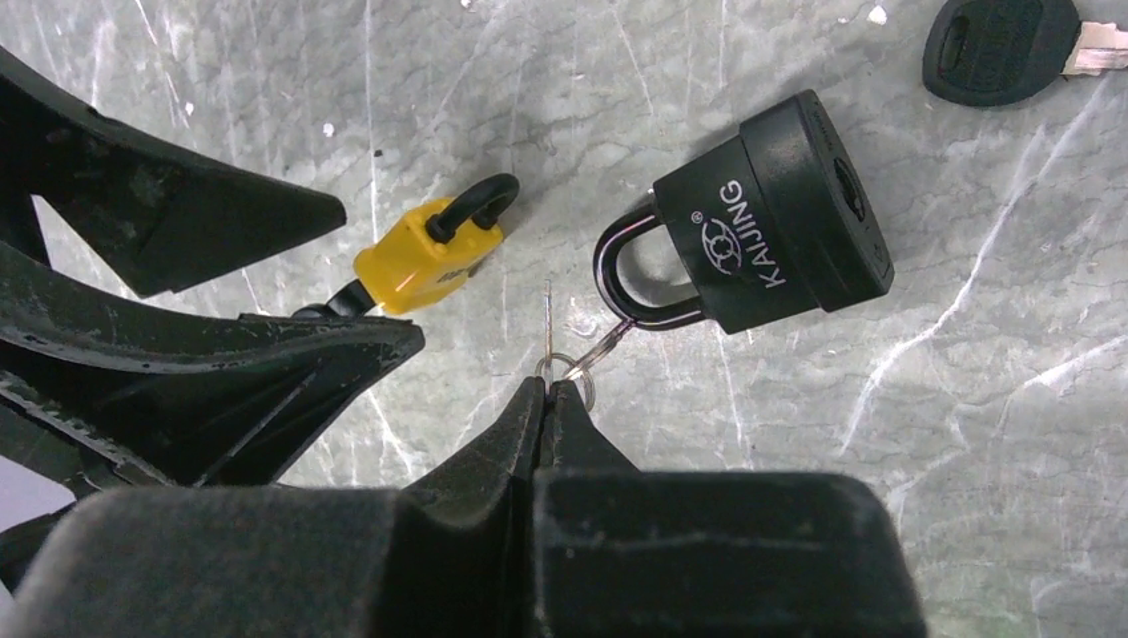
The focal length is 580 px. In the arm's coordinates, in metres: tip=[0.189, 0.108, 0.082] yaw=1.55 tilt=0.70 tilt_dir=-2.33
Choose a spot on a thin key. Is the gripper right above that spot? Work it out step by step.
Thin key: at (608, 342)
Where the gripper would land: (653, 308)
Gap right in the image ≈ -0.022 m
Gap up in the image ≈ -0.023 m
Image right, in the arm's axes = (cos(yaw), sin(yaw)) = (cos(1.55), sin(1.55)) = (0.021, 1.000)
Image up, in the arm's axes = (-sin(yaw), cos(yaw)) = (-1.000, 0.021)
Move = gap right · image right + gap up · image up = -0.022 · (0.021, 1.000) + (-0.023) · (-1.000, 0.021) = (0.023, -0.022) m
Target = tip + move = (0.189, 0.108) + (0.023, -0.022) = (0.212, 0.086) m
Distance to move = √(0.023² + (-0.022)²) = 0.032 m
Lined up (within 0.02 m)? 0.032 ≥ 0.02, so no
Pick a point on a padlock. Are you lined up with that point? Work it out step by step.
Padlock: at (761, 209)
Where the gripper would land: (653, 308)
Gap right in the image ≈ 0.035 m
Gap up in the image ≈ 0.041 m
Image right, in the arm's axes = (cos(yaw), sin(yaw)) = (cos(1.55), sin(1.55)) = (0.021, 1.000)
Image up, in the arm's axes = (-sin(yaw), cos(yaw)) = (-1.000, 0.021)
Move = gap right · image right + gap up · image up = 0.035 · (0.021, 1.000) + 0.041 · (-1.000, 0.021) = (-0.040, 0.036) m
Target = tip + move = (0.189, 0.108) + (-0.040, 0.036) = (0.149, 0.144) m
Distance to move = √((-0.040)² + 0.036²) = 0.054 m
Lined up (within 0.02 m)? 0.054 ≥ 0.02, so no
